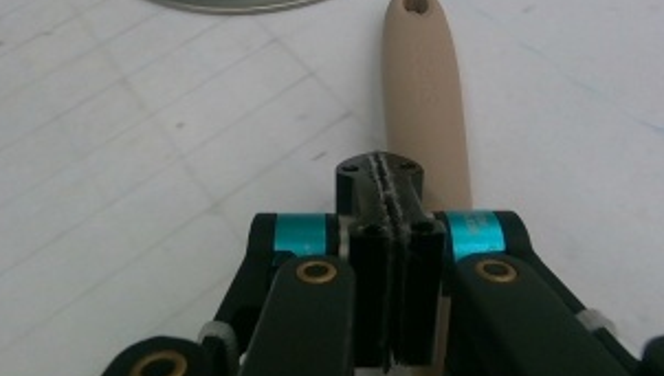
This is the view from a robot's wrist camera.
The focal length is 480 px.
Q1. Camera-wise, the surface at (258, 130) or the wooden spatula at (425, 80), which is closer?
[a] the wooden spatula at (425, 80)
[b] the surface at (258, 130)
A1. a

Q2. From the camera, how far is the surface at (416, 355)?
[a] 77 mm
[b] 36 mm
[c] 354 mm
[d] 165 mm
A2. a

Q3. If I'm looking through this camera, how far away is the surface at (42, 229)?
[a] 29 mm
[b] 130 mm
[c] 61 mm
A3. b

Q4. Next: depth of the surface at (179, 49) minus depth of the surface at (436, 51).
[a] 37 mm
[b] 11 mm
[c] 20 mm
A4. a

